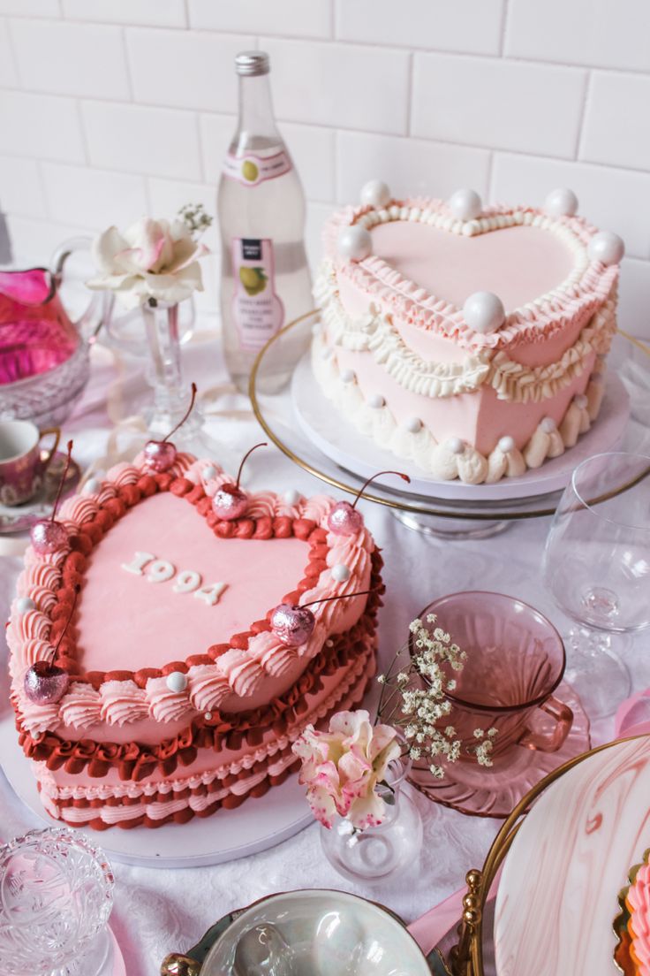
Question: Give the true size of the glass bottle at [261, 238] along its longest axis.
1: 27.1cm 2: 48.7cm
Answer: 1

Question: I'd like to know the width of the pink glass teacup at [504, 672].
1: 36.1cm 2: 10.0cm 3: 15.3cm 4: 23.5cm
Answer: 2

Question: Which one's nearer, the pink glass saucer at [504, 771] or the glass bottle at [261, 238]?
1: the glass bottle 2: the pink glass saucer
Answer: 2

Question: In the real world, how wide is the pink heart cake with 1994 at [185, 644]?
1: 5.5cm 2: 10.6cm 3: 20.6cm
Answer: 3

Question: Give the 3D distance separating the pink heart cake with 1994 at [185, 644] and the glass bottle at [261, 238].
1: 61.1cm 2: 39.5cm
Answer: 2

